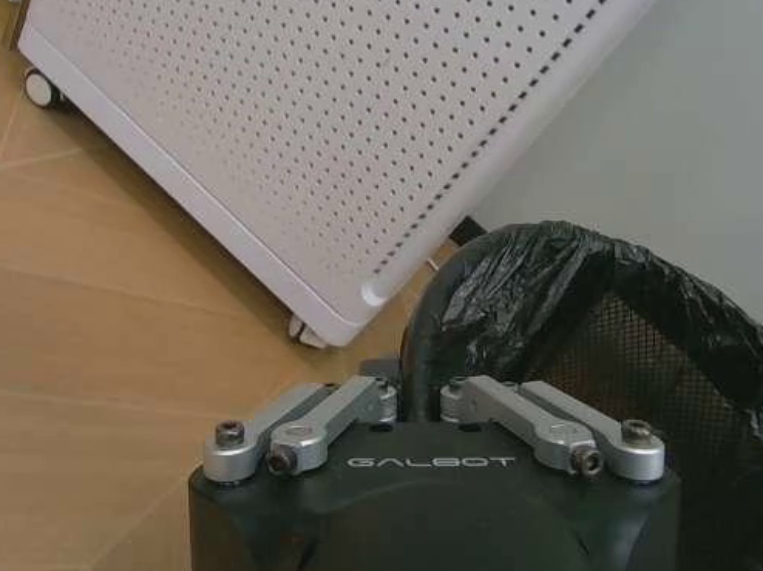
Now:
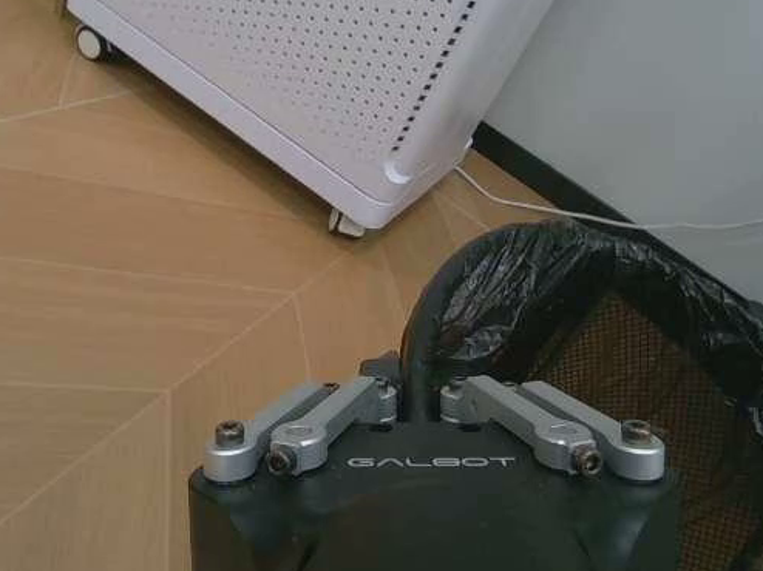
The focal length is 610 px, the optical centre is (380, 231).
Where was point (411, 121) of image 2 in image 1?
[399, 247]
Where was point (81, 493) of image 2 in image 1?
out of view
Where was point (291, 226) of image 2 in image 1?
[248, 329]
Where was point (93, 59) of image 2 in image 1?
[41, 106]
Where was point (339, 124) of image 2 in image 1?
[317, 235]
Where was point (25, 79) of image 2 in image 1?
out of view
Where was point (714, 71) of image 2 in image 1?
[695, 195]
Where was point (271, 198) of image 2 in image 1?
[228, 292]
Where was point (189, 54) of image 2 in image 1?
[155, 127]
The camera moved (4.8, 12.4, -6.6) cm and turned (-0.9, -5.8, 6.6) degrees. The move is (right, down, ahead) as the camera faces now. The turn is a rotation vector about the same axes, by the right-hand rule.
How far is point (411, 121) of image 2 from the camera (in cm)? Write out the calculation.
In image 1: (399, 247)
Lens distortion: small
Corrected for the turn = (399, 247) rotated by (0.9, 5.8, -6.6) degrees = (462, 232)
Shift in y = 232 - 121 = 111 px
Pixels from centre = 232 - 231 = 1 px
Depth = (focal length · move down - pixels from centre · move ahead) / shift = (610 · 12.4 - 1 · (-6.6)) / 111 = (7564 - (-6.6)) / 111 = 7570.6 / 111 = 68.2 cm
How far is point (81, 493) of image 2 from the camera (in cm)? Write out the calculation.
In image 1: out of view, so can't triangulate
Depth ≈ 45.3 cm
